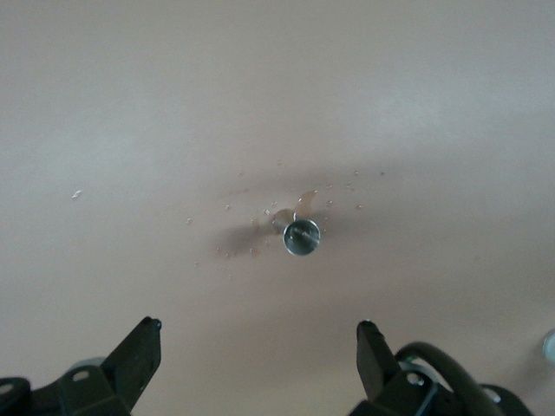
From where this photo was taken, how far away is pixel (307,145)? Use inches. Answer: It's 20.8 inches away.
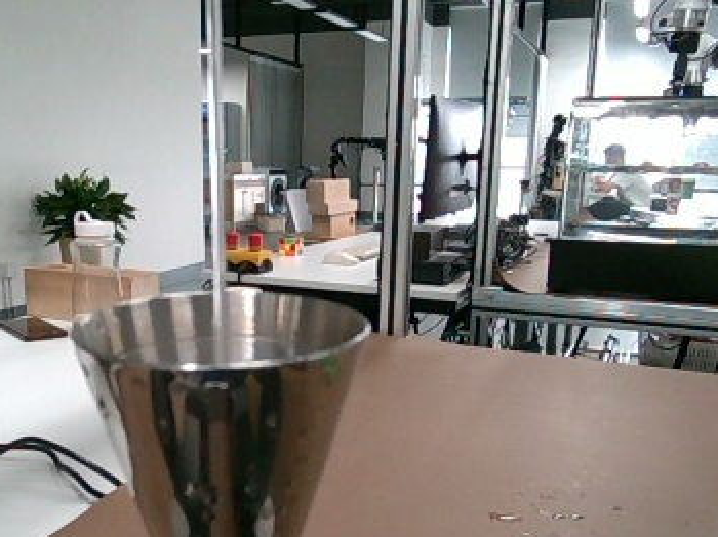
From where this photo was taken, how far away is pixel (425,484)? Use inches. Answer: It's 28.9 inches away.
